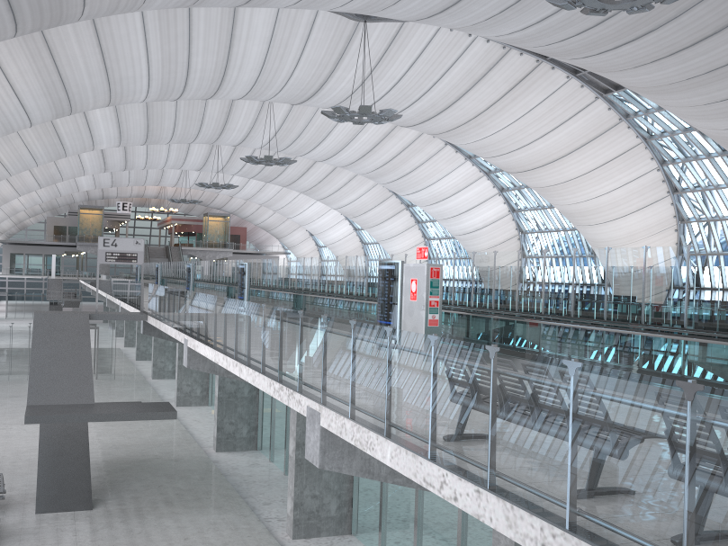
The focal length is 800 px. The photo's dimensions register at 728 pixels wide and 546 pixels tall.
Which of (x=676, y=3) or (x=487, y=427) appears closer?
(x=487, y=427)

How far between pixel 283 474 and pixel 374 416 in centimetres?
1926

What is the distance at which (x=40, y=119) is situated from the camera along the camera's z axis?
41654mm

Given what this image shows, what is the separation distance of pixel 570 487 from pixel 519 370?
90cm

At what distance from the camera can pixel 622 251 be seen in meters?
13.9

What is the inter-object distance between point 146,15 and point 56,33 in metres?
4.06

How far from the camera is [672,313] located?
502 inches

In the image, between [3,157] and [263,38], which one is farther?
[3,157]

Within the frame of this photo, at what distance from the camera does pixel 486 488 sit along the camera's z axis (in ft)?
19.2

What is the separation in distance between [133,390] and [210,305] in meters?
28.2

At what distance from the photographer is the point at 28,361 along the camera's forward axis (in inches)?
1761

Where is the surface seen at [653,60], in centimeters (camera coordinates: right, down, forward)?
(1208, -886, 3339)

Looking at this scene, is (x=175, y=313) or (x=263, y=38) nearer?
(x=175, y=313)

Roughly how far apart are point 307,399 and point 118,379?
129 feet

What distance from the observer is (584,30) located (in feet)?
104

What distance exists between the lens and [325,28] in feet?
131

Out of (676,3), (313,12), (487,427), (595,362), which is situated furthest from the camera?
(313,12)

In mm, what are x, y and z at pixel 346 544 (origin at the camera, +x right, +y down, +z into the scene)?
(-443, 6683, 19607)

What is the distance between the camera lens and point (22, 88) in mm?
37842

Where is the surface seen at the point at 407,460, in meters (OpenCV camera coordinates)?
(0.39, 1.70, 7.19)

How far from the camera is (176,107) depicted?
56.8 m

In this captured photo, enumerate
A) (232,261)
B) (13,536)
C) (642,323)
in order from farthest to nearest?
(232,261)
(13,536)
(642,323)

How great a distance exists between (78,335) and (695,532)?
2313cm
